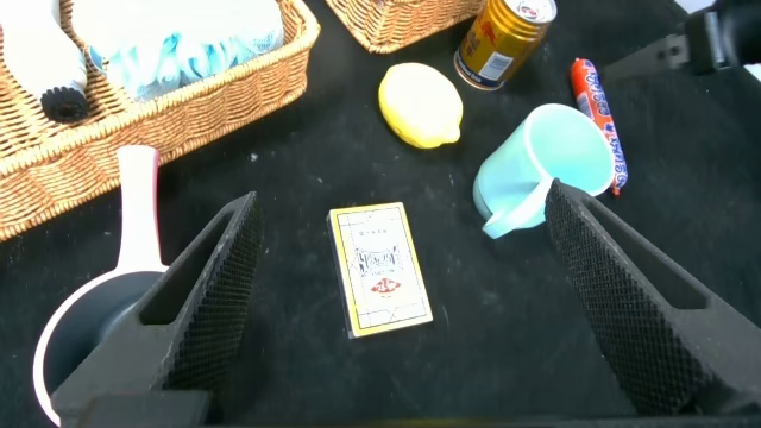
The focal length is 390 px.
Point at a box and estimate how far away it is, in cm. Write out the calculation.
Location: (381, 268)
Endpoints: (370, 206), (391, 329)
Apparent size = √((391 − 370)² + (329 − 206)²) = 125 px
Physical size ≈ 9.6 cm
Depth = focal length × physical size ÷ apparent size = 390 × 9.6 ÷ 125 = 30.0 cm
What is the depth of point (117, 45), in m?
0.24
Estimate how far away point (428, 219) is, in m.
0.34
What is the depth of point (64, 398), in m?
0.06
